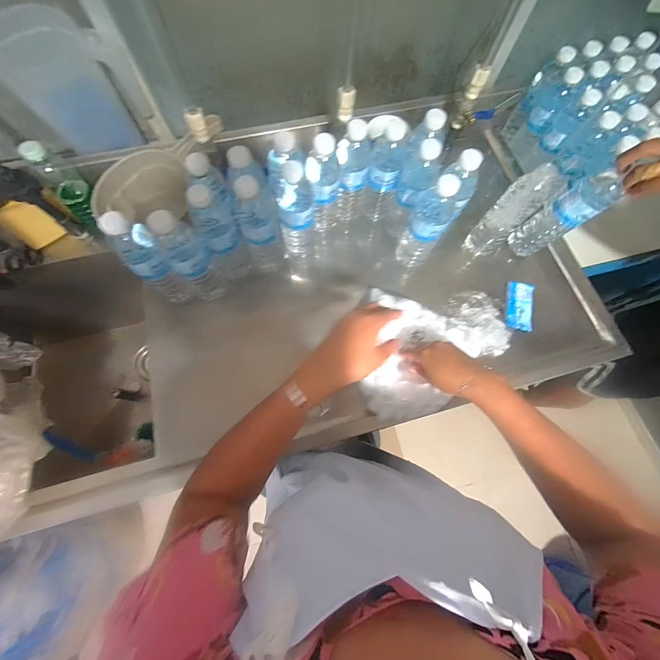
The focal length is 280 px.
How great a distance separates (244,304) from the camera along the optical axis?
58.6 cm

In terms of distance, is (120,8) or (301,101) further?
(301,101)

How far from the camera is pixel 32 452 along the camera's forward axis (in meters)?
0.426

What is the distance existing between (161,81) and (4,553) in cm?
108.1

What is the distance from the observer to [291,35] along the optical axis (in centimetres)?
53.9

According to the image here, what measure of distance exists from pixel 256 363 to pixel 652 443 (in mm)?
1690

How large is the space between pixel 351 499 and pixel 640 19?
105.7cm

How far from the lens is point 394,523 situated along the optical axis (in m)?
0.251

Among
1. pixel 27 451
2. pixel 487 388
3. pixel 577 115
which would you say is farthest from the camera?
pixel 577 115

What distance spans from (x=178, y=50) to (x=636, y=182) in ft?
2.512

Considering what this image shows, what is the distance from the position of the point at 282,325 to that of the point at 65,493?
453 millimetres

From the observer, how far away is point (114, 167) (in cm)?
52.3

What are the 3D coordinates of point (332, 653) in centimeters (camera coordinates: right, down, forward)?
(0.1, 18.8, 16.6)

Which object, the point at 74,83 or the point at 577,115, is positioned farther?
the point at 577,115

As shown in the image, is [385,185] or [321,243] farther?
[321,243]

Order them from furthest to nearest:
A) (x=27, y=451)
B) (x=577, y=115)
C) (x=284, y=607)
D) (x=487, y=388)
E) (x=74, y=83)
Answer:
(x=577, y=115), (x=74, y=83), (x=27, y=451), (x=487, y=388), (x=284, y=607)

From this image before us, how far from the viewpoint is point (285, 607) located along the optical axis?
0.610 ft

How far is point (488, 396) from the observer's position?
0.368 m

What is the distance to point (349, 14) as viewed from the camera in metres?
0.537

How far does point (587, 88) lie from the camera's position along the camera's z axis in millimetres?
557

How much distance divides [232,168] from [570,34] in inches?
30.08

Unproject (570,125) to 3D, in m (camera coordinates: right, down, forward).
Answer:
(0.492, -0.419, 0.583)

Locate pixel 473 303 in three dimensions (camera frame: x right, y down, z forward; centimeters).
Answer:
(29.1, -5.4, 57.7)
